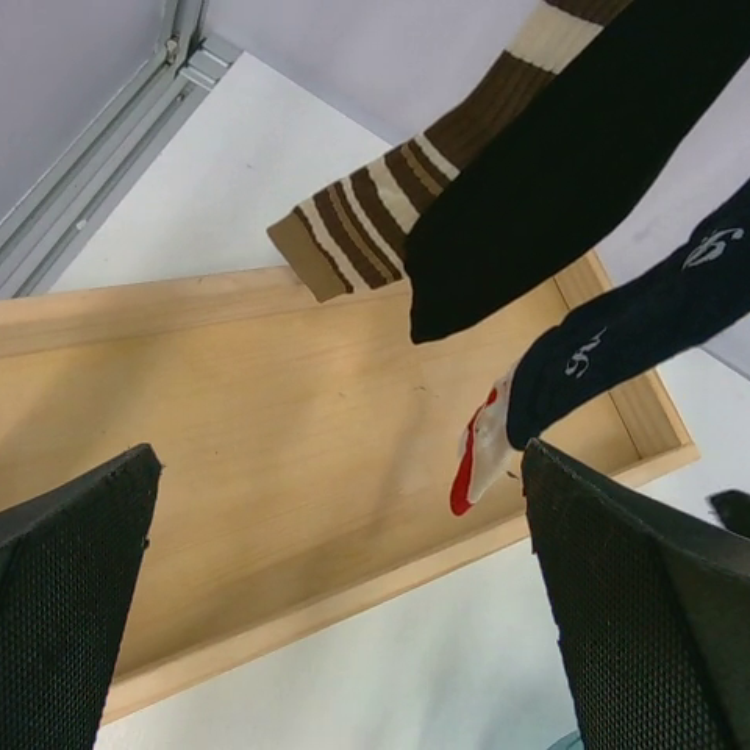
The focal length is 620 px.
How much further along its pointing direction must the tool tip go to reach the level of the black sock @ (549, 188) in cm?
Answer:
About 15.3cm
Please report the left/right offset of the black sock @ (549, 188) from the gripper. Report lengths in cm.
Answer:
Right: 9.3cm
How much does the wrist need to advance for the fingertips to be even with the brown striped sock @ (341, 238) in cm?
Answer:
About 23.7cm
Q: lateral offset of the brown striped sock @ (341, 238) from the end effector's fingertips. Report lengths in cm.
Answer:
Right: 0.2cm
